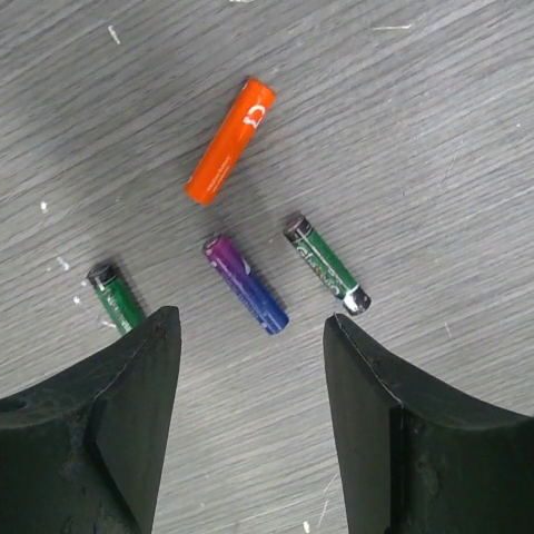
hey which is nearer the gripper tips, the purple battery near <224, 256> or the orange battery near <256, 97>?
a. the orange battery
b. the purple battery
b. the purple battery
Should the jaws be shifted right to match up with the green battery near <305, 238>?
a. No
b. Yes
b. Yes
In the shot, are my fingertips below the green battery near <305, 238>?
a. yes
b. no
a. yes
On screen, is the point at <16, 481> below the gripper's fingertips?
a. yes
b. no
a. yes
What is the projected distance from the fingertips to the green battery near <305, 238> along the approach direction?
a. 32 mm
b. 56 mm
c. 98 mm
a. 32 mm
